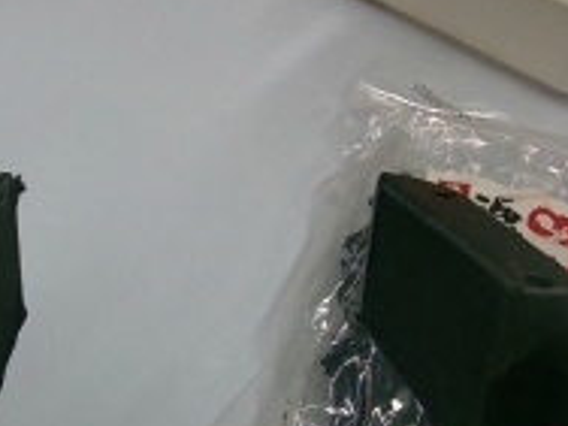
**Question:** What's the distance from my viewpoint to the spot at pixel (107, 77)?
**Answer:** About 32.7 centimeters

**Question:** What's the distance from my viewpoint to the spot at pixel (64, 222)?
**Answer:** About 26.3 centimeters

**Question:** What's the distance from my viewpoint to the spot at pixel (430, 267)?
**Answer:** About 9.7 centimeters

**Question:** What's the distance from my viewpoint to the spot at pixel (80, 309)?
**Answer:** About 23.8 centimeters

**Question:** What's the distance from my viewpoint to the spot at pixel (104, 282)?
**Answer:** About 24.9 centimeters

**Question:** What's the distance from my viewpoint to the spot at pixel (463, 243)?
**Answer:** About 9.2 centimeters

